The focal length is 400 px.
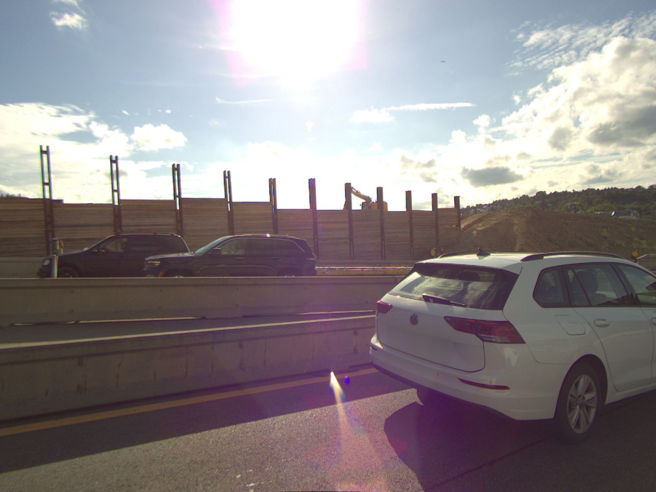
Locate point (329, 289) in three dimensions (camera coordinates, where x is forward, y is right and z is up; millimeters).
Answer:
(9148, 22, -956)

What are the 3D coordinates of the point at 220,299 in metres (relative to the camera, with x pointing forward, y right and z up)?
(8.27, -2.21, -1.05)

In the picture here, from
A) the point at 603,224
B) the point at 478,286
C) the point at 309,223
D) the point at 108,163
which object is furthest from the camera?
the point at 603,224

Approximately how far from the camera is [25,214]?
63.4 feet

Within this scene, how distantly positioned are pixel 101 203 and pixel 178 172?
173 inches

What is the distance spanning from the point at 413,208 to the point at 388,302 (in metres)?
31.6

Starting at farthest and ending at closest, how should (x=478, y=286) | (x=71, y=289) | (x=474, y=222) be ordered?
(x=474, y=222), (x=71, y=289), (x=478, y=286)

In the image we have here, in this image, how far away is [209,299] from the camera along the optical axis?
26.9ft

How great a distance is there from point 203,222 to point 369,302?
22.3 metres

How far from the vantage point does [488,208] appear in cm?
4394

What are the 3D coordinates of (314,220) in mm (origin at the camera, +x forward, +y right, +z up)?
(28392, -947, 1693)

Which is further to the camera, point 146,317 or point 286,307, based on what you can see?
point 286,307

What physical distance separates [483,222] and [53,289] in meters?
33.6

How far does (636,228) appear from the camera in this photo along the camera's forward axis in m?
49.9

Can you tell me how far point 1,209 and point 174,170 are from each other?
324 inches

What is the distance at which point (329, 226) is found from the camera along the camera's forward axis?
2913 centimetres

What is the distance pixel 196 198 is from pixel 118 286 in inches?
674

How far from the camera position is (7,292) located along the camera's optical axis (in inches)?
275

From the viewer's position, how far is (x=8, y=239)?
62.2ft

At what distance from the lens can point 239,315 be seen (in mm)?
8233

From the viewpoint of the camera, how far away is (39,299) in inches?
281

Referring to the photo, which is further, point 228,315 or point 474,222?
point 474,222

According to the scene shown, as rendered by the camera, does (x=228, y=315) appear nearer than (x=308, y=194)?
Yes
